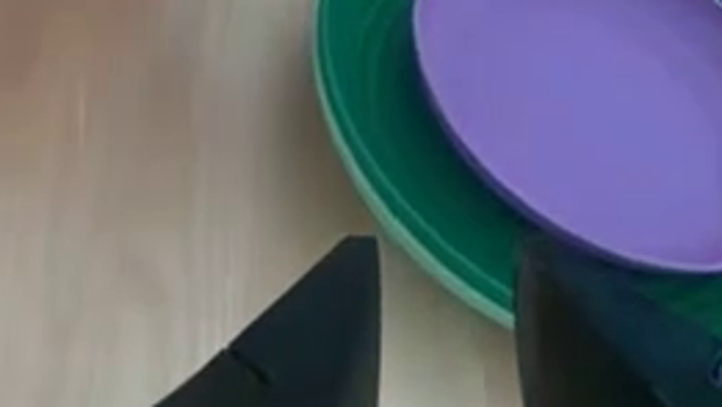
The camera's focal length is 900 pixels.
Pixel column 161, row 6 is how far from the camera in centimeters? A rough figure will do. 39
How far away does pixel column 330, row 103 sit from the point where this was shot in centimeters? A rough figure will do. 34
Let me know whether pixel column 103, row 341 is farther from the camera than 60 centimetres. No
